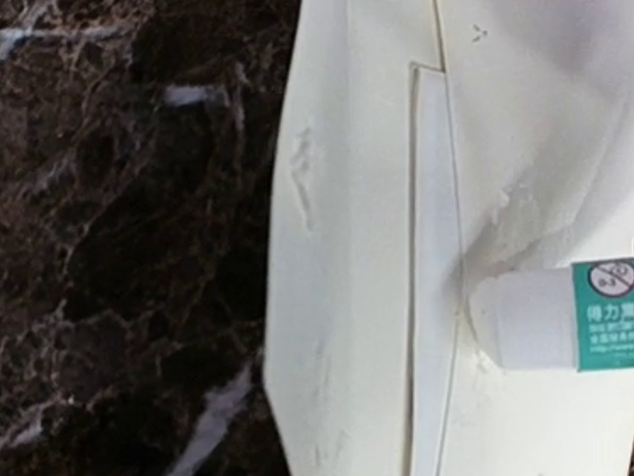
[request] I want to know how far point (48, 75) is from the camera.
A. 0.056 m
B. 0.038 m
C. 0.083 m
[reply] C
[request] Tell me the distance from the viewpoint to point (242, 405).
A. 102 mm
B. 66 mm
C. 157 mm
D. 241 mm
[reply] A
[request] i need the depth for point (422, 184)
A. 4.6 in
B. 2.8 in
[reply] A
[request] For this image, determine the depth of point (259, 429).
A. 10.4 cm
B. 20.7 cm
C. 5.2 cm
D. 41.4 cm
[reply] A
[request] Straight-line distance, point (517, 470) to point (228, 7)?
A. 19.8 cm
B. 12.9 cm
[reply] B
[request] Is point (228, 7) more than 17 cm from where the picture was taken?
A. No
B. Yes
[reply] A
